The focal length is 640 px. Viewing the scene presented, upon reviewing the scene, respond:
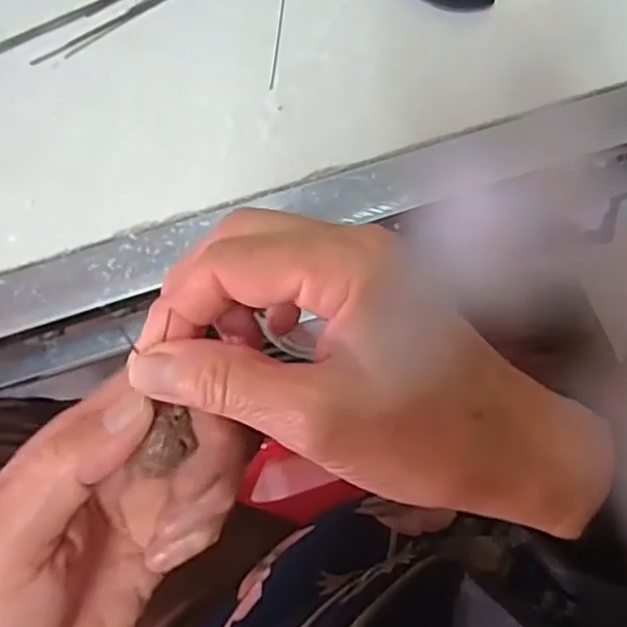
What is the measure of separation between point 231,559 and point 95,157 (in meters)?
0.34

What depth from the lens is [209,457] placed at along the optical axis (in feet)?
0.73

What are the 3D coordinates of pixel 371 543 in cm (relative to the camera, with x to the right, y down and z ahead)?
(3.6, 12.7, 38.4)

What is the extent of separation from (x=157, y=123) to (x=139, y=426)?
174mm

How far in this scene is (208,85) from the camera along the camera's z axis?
319 mm

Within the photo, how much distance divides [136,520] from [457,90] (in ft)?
0.76

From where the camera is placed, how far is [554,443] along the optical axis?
18.7 centimetres

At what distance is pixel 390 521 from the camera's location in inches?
15.21

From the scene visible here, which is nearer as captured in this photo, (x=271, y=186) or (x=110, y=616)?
(x=110, y=616)

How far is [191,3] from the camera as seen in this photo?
0.32 metres

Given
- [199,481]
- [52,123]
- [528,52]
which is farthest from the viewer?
[52,123]

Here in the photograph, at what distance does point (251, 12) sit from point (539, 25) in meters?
0.15

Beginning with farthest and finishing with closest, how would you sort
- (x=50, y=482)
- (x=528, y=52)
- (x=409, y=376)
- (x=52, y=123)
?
(x=52, y=123) > (x=528, y=52) > (x=50, y=482) > (x=409, y=376)

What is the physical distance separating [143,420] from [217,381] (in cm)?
3.1

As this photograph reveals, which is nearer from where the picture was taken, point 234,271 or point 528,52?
point 234,271

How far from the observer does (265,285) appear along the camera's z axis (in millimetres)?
189

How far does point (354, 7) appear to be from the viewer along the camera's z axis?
309 millimetres

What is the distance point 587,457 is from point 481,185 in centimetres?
16.0

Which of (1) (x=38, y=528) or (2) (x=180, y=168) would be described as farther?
(2) (x=180, y=168)

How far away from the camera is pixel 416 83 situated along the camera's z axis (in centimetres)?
30.5

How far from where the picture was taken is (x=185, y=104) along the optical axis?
0.32 metres

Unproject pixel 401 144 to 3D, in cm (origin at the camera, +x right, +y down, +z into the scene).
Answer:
(4.4, -8.4, 30.8)

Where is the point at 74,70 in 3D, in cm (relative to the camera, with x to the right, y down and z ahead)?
(-11.9, -12.3, 32.7)
